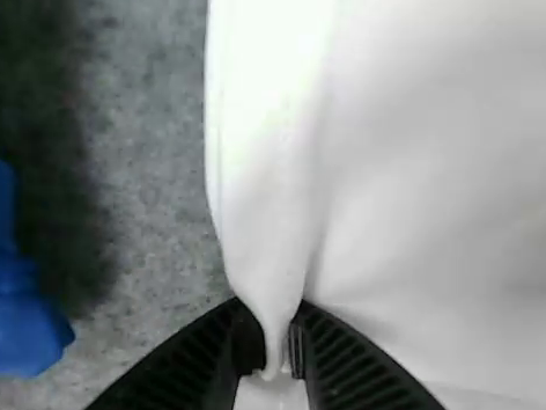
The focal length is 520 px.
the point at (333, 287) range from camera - 11.5 cm
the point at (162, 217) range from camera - 10.8 cm
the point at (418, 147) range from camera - 10.2 cm
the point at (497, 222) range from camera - 10.9 cm
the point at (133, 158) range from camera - 10.3 cm
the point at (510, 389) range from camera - 11.9 cm
